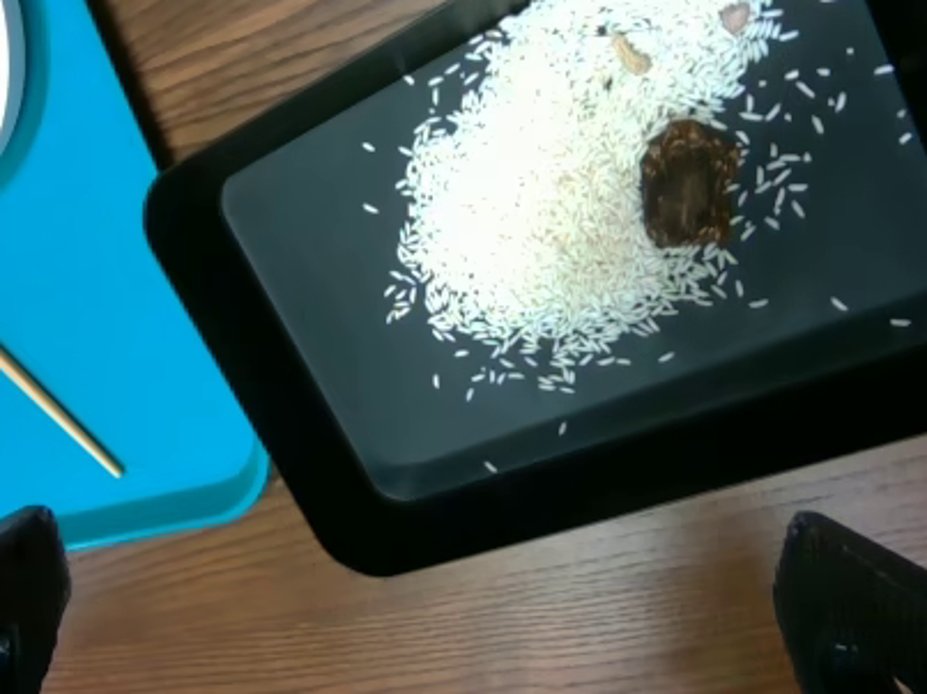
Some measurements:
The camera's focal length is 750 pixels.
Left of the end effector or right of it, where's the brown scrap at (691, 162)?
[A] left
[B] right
[B] right
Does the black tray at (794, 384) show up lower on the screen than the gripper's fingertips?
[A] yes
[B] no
[B] no
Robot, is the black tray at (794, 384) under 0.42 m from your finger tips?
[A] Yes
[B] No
[A] Yes
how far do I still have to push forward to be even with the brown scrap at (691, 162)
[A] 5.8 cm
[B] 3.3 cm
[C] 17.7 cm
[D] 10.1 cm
[C] 17.7 cm
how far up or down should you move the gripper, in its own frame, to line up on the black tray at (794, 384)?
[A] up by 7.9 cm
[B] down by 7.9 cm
[B] down by 7.9 cm
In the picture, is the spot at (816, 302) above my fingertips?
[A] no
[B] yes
[B] yes
